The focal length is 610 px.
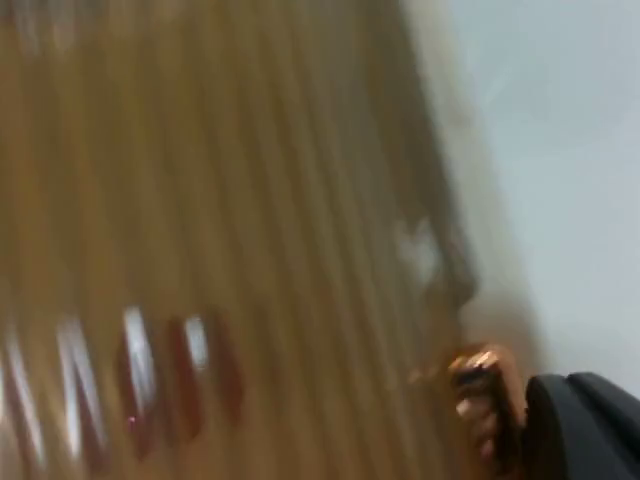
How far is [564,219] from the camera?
25.7 centimetres

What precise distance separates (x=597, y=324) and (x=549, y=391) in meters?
0.16

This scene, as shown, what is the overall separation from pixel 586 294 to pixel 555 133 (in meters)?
0.07

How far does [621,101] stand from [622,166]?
25 mm

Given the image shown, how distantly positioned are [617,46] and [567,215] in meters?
0.07

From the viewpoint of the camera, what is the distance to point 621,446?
0.291 feet

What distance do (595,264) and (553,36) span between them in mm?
93

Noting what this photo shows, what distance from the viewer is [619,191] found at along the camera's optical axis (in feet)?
0.80

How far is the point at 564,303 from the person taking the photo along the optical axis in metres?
0.26

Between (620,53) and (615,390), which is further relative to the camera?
(620,53)

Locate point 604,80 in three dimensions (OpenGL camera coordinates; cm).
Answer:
(10.9, 6.6, -24.0)

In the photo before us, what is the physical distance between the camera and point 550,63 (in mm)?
250

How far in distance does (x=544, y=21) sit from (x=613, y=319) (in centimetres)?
12.4

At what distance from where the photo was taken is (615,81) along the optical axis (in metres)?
0.24

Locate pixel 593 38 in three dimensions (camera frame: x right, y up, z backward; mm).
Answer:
(105, 83, -241)

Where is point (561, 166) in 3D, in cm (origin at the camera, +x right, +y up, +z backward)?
(9.7, 3.5, -25.3)

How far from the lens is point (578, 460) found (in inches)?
3.36

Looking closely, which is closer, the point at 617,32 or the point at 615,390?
the point at 615,390

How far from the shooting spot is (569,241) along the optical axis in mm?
255

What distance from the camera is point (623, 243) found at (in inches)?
9.53
